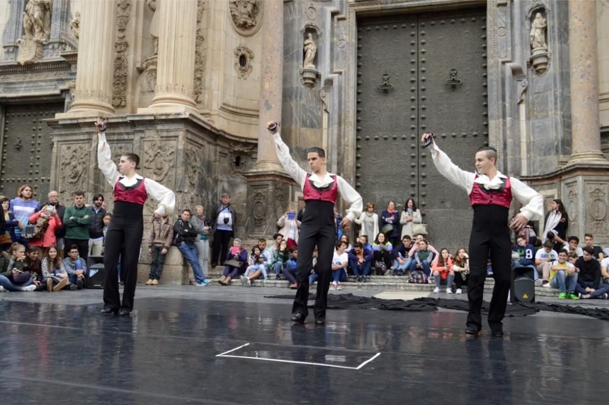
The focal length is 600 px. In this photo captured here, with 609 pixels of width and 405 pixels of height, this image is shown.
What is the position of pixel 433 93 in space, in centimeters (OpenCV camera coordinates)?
(341, -287, 1583)

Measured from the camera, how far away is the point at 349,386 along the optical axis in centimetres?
323

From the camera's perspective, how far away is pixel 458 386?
3299mm

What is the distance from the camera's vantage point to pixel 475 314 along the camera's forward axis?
17.6ft

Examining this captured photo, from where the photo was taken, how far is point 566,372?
12.3 feet

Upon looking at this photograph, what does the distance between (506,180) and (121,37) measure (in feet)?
43.3

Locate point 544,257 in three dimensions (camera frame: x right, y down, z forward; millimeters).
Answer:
(4652, 1073, 11641)

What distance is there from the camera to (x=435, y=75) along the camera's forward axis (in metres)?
15.9

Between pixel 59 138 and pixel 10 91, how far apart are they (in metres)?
7.11

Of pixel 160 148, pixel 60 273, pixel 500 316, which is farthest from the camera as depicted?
pixel 160 148

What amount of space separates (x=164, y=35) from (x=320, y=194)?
992 centimetres

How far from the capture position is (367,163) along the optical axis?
15992 millimetres

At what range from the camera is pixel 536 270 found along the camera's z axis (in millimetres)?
11672

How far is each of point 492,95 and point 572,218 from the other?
387cm

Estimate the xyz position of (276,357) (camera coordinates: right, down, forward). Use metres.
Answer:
(-0.18, 1.03, 3.98)

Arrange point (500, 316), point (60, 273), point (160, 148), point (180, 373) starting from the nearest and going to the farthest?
point (180, 373), point (500, 316), point (60, 273), point (160, 148)

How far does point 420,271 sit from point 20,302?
25.2ft

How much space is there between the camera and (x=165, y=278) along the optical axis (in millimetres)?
12742

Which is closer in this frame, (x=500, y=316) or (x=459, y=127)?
(x=500, y=316)

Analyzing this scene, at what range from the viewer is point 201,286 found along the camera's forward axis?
1217 centimetres

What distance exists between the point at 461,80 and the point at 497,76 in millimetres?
996

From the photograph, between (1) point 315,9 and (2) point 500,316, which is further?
(1) point 315,9
